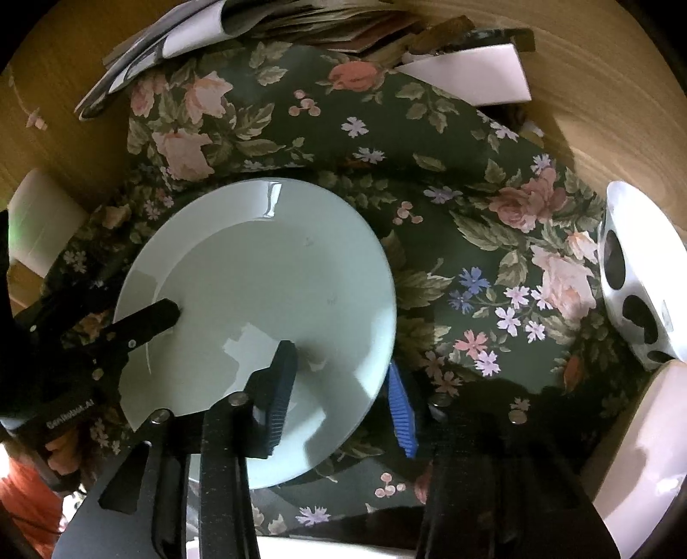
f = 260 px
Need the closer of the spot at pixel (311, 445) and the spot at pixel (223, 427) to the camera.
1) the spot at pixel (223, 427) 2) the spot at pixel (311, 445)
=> 1
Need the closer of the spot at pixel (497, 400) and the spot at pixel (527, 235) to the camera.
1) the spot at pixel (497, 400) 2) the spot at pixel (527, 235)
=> 1
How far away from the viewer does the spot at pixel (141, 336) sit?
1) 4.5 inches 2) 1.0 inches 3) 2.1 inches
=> 1
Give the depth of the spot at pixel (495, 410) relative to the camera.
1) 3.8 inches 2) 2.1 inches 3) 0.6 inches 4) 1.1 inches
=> 1
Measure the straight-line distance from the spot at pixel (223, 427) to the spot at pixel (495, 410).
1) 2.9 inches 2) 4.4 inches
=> 2
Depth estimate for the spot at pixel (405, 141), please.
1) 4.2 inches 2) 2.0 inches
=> 1
